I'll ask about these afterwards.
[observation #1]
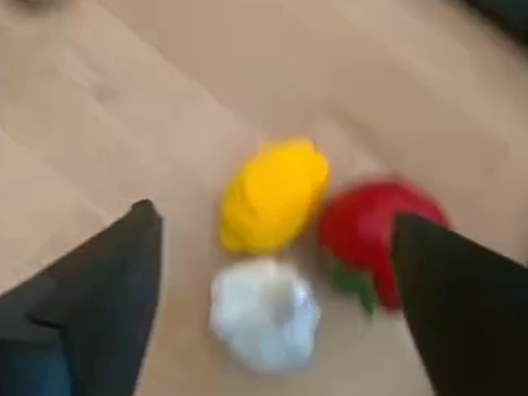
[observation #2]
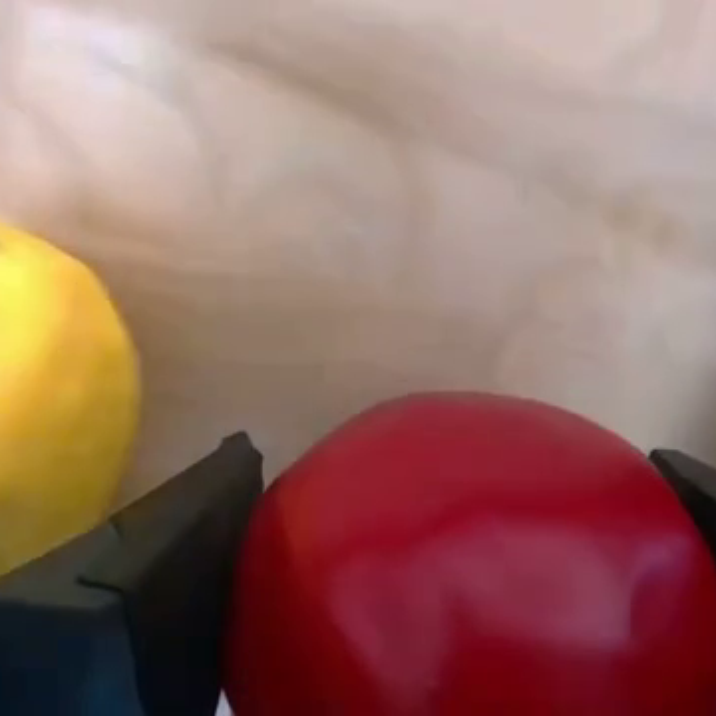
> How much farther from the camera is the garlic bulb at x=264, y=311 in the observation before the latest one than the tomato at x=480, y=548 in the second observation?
173 mm
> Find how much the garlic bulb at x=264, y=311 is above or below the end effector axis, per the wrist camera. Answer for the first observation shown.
down: 105 mm
